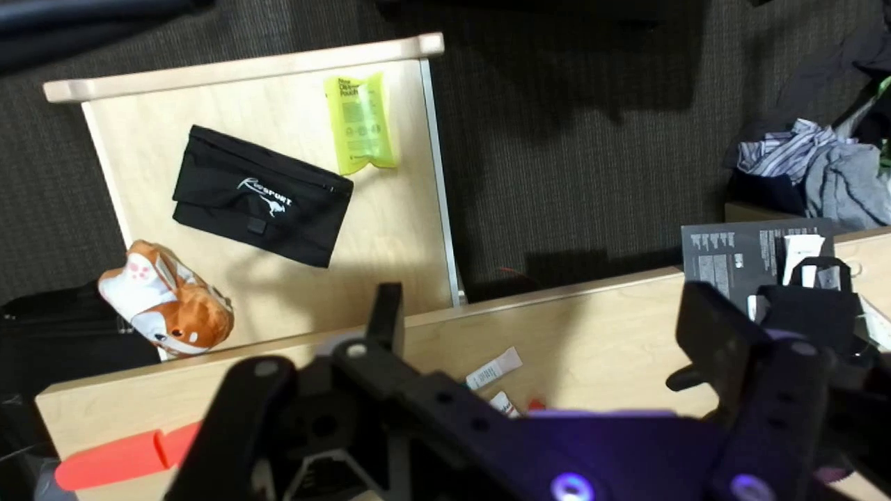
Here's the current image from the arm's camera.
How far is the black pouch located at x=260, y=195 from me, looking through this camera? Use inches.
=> 20.7 in
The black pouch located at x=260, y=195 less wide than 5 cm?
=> no
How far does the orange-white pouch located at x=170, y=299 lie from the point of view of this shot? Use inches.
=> 20.6 in
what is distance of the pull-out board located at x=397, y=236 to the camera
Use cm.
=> 56.7 cm
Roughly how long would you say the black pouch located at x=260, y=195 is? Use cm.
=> 16.8 cm
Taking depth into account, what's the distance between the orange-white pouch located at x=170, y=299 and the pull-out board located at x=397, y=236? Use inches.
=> 9.5 in
